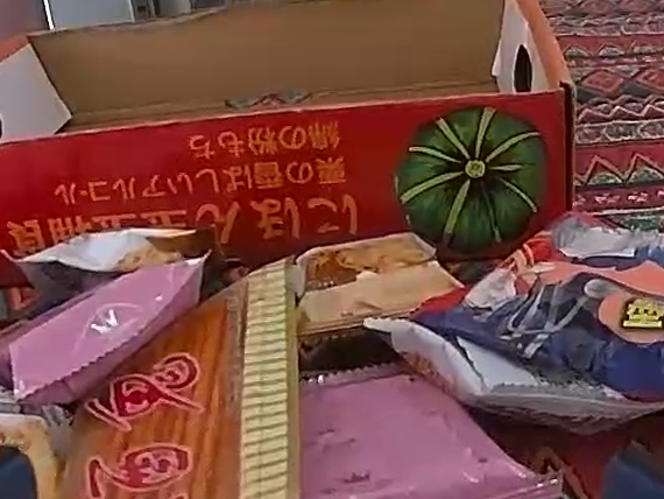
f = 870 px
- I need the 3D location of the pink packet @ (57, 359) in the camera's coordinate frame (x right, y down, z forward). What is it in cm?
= (-7.8, 3.2, 24.5)
